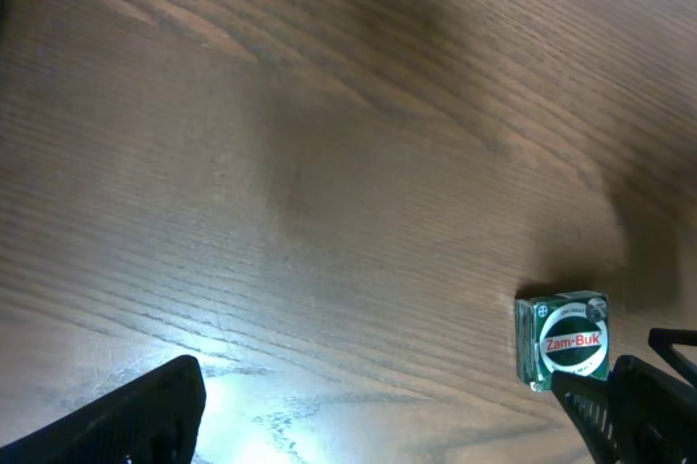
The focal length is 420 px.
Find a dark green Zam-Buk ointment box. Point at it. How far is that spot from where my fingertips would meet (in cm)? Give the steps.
Where the fingertips would meet: at (397, 380), depth ~ 9.5 cm
Dark green Zam-Buk ointment box: at (563, 319), depth ~ 29.0 cm
Forward = object depth - fingertip depth = 29.0 - 9.5 = 19.5 cm
Right of the fingertips ~ 11.3 cm
Down from the fingertips ~ 2.7 cm
Total distance = sqrt(forward**2 + right**2 + down**2) = sqrt(19.5**2 + 11.3**2 + 2.7**2) = 22.7 cm
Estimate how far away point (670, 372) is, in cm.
35.2
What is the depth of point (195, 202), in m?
0.247
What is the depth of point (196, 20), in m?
0.246
